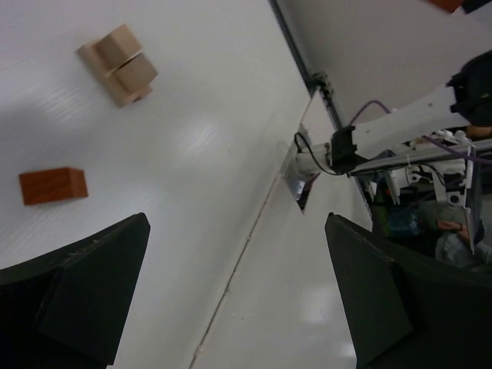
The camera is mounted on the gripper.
> width of the small orange bar (m)? Roughly is fine.
roughly 0.03 metres
> please estimate depth for the small orange bar
Give it in m. Roughly is fine.
roughly 0.27 metres
